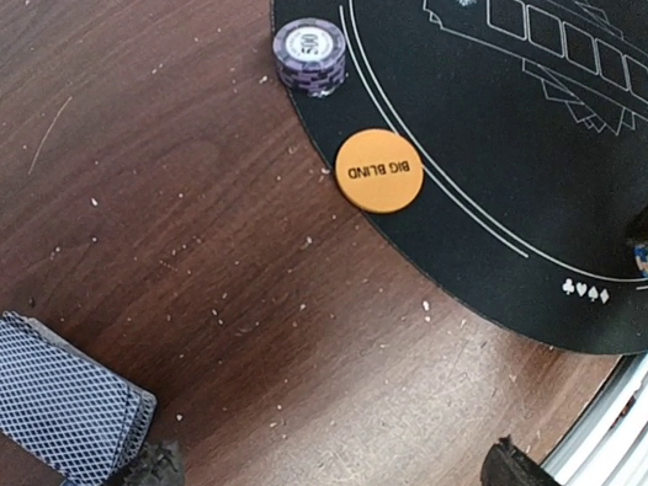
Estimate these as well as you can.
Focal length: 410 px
(1) Judge whether the point at [420, 176] lies more than 10 cm away from the camera.
Solution: yes
(2) What's the z-distance of the orange disc located at [378, 172] from the camera?
Solution: about 22.1 cm
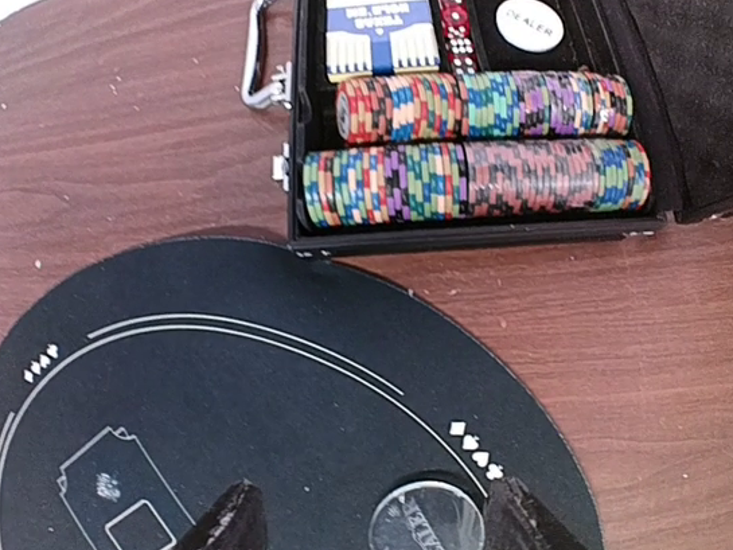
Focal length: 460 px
(3) Judge whether the mat located at [269, 386] lies more than 10 cm away from the camera.
Solution: yes
(4) What's the z-distance of the point at [644, 89] from the camera?
Solution: about 21.5 cm
